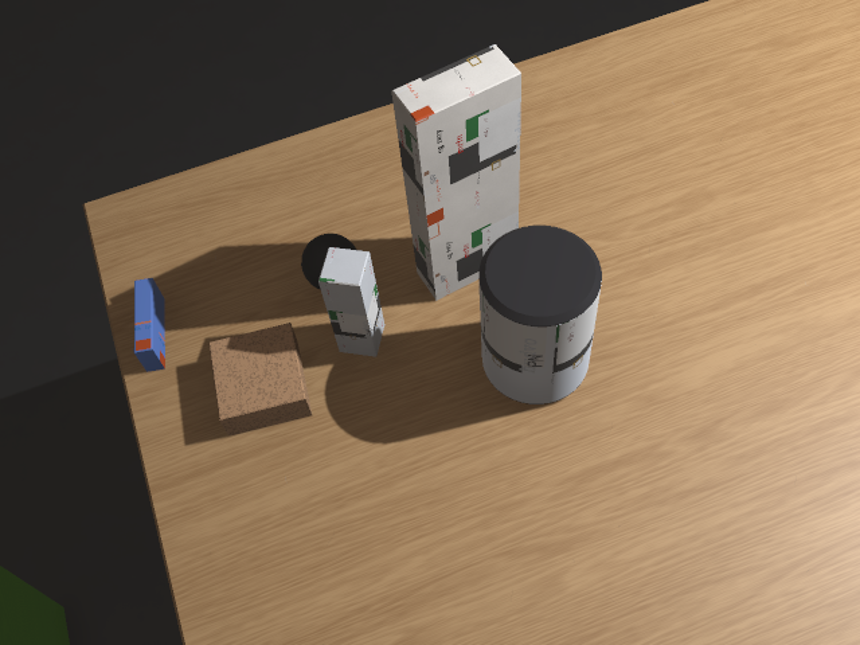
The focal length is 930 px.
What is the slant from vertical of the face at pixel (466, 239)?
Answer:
Approx. 0°
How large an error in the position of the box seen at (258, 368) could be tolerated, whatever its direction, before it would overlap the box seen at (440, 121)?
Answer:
Approx. 10 cm
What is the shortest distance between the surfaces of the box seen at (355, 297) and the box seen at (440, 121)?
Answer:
Approx. 4 cm
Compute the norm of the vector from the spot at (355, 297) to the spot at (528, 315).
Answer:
Approx. 12 cm
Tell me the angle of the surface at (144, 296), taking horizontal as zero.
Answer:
Approx. 1°
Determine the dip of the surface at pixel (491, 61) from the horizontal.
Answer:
Approx. 0°
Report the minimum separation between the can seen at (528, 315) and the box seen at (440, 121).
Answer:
Approx. 4 cm
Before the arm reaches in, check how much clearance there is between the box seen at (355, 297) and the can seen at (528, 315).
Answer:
Approx. 7 cm
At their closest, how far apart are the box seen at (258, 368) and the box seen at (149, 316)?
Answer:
Approx. 4 cm
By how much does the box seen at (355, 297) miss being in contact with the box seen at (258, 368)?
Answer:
Approx. 3 cm
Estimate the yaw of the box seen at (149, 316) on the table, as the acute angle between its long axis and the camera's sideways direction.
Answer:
Approx. 81°
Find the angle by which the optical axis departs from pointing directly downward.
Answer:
Approx. 32°
